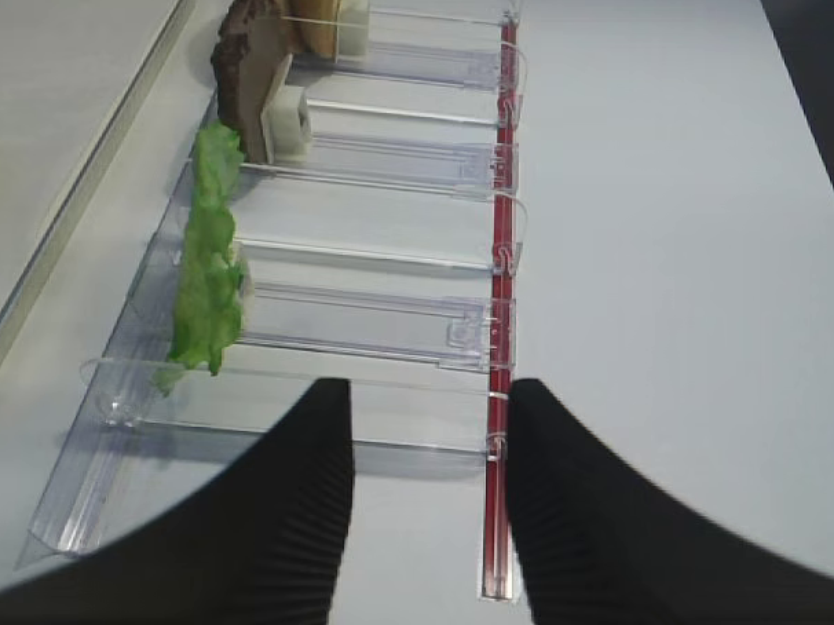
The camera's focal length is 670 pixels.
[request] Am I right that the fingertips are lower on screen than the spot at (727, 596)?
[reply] Nope.
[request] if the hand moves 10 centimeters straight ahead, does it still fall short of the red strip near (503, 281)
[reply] yep
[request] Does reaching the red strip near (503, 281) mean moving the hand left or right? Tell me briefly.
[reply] Right, I think.
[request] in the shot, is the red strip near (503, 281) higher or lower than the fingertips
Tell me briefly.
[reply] The red strip near (503, 281) is higher in the shot.
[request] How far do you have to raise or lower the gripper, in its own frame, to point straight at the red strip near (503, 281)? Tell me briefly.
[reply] It's 6.8 centimeters down in the gripper's frame.
